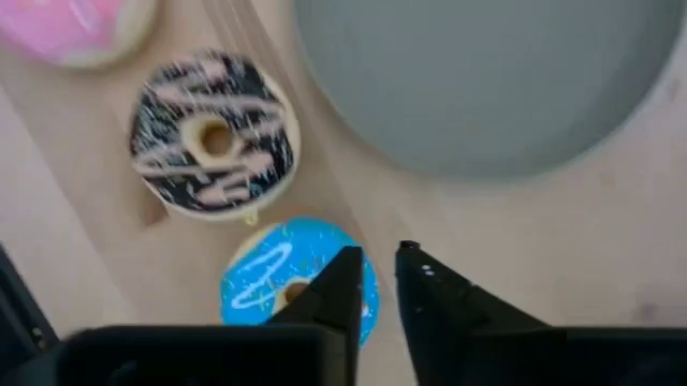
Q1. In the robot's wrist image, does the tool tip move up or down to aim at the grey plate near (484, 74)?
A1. Up.

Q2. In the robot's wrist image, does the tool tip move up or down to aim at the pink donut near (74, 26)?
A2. Up.

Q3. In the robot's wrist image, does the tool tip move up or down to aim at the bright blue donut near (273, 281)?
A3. Down.

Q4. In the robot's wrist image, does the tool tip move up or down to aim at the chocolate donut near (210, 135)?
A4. Up.

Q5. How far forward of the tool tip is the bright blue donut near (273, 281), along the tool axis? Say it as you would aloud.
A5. Fifty-one millimetres.

